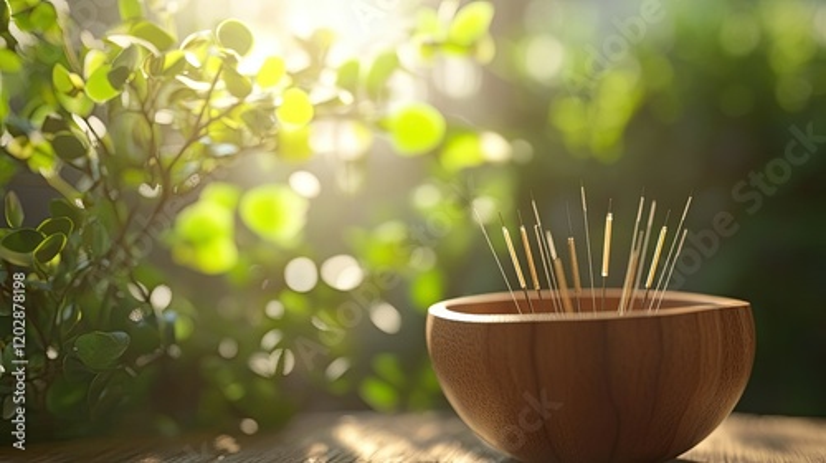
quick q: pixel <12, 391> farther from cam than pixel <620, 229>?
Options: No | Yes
No
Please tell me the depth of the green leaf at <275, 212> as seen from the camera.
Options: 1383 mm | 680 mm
680 mm
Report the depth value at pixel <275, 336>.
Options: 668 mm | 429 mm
668 mm
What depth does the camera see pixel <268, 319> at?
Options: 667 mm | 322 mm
667 mm
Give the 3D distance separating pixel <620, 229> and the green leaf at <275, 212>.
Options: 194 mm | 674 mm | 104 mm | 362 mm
194 mm
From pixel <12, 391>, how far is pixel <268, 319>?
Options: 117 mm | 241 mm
117 mm
